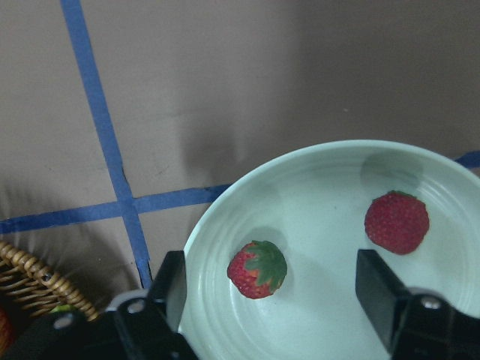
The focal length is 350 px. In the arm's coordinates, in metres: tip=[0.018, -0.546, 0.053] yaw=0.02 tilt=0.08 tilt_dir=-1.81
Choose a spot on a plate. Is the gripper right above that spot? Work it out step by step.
Plate: at (305, 200)
Where the gripper would land: (269, 223)
Error right in the image ≈ 0.021 m
Error up in the image ≈ 0.015 m
Image right, in the arm's axes = (cos(yaw), sin(yaw)) = (cos(0.02), sin(0.02)) = (1.000, 0.020)
Image up, in the arm's axes = (-sin(yaw), cos(yaw)) = (-0.020, 1.000)
Move = error right · image right + error up · image up = 0.021 · (1.000, 0.020) + 0.015 · (-0.020, 1.000) = (0.021, 0.015) m
New position = tip + move = (0.018, -0.546) + (0.021, 0.015) = (0.039, -0.531) m
Length of the move = √(0.021² + 0.015²) = 0.026 m
Lined up (within 0.02 m)? 0.026 ≥ 0.02, so no
